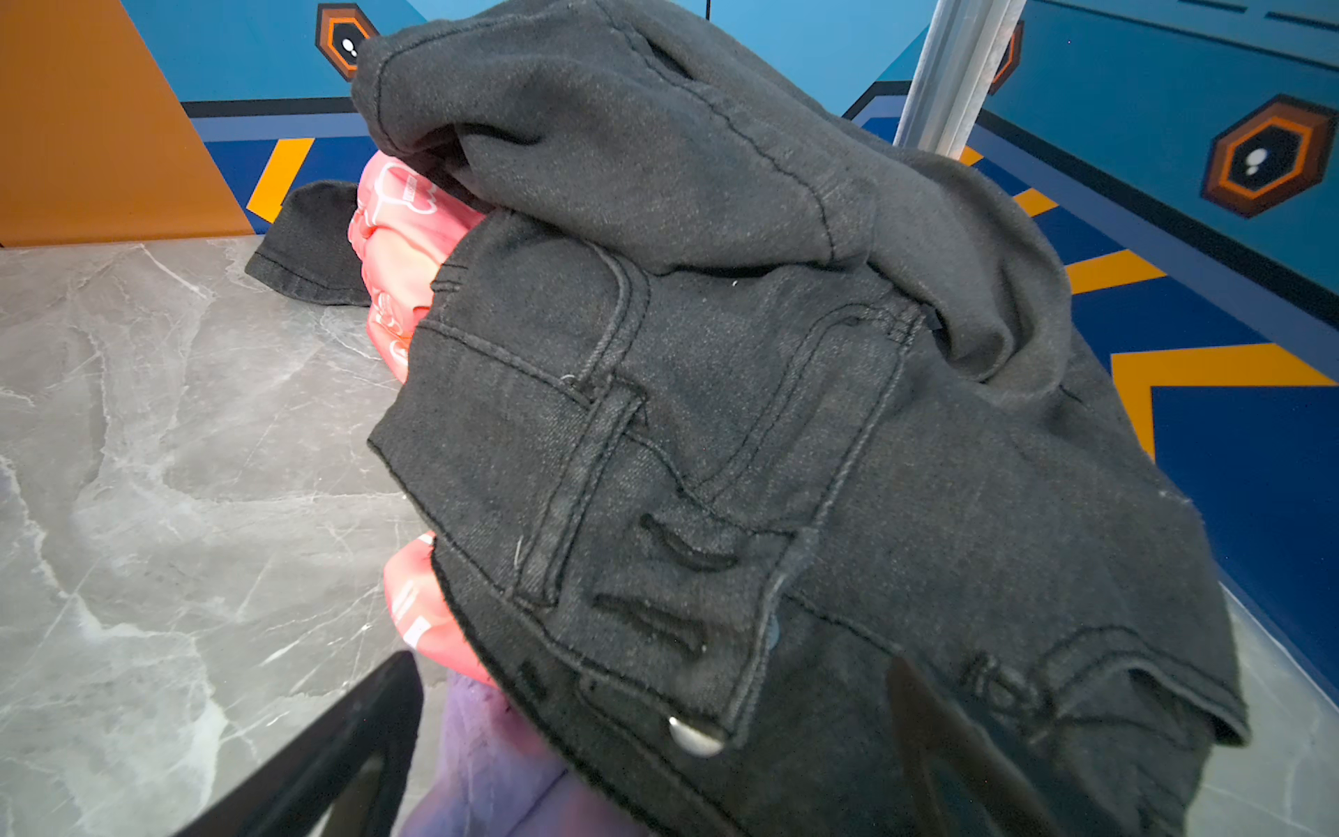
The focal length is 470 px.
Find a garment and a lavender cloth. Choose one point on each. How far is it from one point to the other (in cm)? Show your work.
Garment: at (755, 443), depth ≈ 14.1 cm
Lavender cloth: at (504, 792), depth ≈ 11.9 cm
Difference across the image ≈ 10.6 cm
Depth difference = 14.1 - 11.9 = 2.2 cm
Total distance = √(difference across the image² + depth difference²) = √(10.6² + 2.2²) = 10.8 cm
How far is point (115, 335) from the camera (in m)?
0.290
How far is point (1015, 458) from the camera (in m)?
0.142
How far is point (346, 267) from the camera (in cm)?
31.7
